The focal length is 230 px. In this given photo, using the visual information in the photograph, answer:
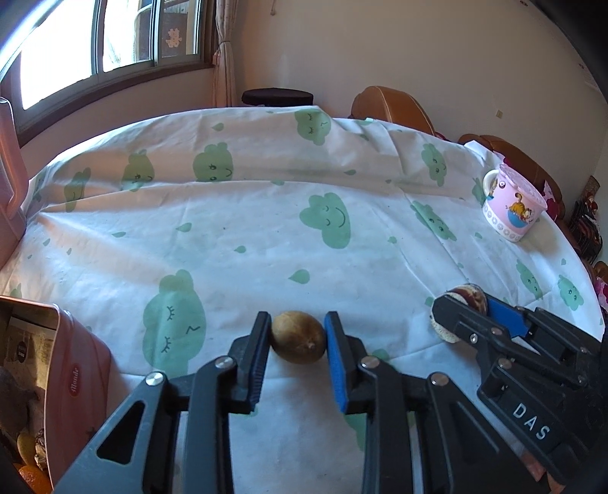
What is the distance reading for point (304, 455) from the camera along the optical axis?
85 mm

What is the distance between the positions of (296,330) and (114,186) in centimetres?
25.4

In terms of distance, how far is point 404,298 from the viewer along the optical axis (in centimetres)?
15.4

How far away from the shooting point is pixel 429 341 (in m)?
0.131

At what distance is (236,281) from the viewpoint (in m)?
0.150

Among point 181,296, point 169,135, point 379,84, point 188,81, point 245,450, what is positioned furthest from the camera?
point 379,84

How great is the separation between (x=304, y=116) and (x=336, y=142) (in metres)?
0.053

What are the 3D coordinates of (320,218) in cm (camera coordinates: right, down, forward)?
(2.0, -3.7, 20.3)

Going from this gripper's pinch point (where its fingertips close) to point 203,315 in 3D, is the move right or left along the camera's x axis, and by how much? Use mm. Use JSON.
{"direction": "left", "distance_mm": 57}

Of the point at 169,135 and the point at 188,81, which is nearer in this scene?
the point at 169,135

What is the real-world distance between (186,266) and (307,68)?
2370mm

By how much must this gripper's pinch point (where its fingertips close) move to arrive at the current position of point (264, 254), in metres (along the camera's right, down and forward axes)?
(-0.024, -0.039, 0.038)

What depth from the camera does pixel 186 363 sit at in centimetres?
10.9

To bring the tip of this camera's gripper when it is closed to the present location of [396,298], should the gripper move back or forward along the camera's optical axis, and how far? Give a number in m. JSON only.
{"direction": "forward", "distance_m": 0.023}

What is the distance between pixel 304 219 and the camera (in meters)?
0.199

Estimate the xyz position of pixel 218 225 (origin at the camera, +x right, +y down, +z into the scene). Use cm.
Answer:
(-6.5, -2.9, 18.3)

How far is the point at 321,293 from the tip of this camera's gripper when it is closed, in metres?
0.030

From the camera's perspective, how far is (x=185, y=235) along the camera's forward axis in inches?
6.74

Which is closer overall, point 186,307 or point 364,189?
point 186,307

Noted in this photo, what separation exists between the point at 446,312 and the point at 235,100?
234.5 cm

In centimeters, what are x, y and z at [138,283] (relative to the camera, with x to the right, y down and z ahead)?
(-11.2, 1.6, 13.6)

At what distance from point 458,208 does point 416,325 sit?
0.216 m

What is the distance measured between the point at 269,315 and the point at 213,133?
21.1 cm

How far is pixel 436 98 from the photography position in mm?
1582

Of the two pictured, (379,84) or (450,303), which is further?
(379,84)

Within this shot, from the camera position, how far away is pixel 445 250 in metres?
0.193

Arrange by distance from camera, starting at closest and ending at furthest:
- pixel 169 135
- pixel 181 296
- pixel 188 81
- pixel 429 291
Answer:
pixel 181 296
pixel 429 291
pixel 169 135
pixel 188 81
